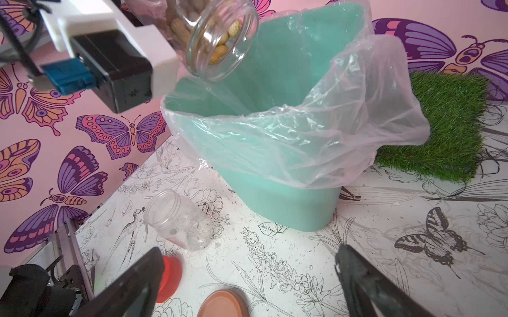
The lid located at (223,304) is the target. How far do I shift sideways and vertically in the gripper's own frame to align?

Move 1.7 in left and 9.2 in down.

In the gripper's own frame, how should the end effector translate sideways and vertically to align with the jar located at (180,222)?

It's 4.7 in left and 5.6 in down.

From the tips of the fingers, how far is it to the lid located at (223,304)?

Approximately 10.0 in.

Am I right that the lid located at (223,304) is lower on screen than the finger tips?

Yes.

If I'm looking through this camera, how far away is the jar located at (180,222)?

Around 11.9 in.

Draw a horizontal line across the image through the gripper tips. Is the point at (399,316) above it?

No.

